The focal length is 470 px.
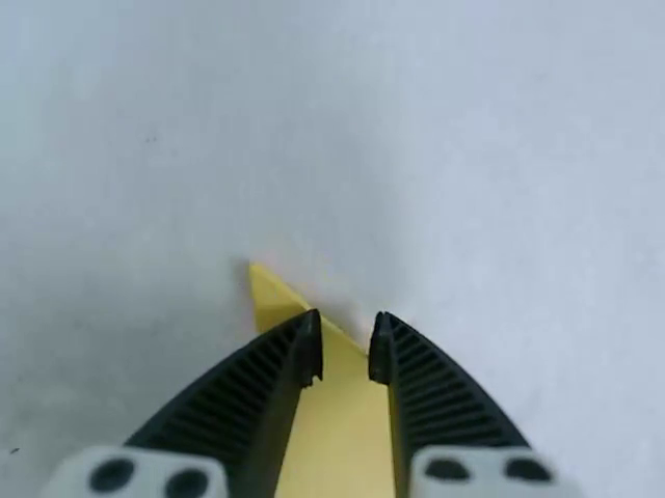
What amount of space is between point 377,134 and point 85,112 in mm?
85

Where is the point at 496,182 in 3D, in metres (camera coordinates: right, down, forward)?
(0.048, -0.021, 0.148)

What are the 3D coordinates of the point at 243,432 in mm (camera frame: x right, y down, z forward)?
(-18, 34, 87)

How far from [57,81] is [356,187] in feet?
0.297

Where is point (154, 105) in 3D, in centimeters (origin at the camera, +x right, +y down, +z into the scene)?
(-5.5, -4.2, 13.7)

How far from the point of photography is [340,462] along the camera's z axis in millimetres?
151

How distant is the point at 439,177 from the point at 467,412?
3.08 inches

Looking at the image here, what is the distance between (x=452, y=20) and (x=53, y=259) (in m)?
0.139

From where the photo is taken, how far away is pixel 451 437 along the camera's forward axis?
82 millimetres

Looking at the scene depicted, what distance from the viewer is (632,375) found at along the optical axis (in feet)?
0.523

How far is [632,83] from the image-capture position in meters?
0.149

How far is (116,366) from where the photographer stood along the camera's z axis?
0.147 m

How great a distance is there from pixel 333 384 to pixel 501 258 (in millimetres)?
67

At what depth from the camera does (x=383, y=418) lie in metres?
0.149

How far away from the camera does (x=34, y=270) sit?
0.141 metres

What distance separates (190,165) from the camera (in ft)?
0.462

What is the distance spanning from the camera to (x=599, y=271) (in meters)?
0.154

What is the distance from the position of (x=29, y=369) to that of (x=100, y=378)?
21 mm
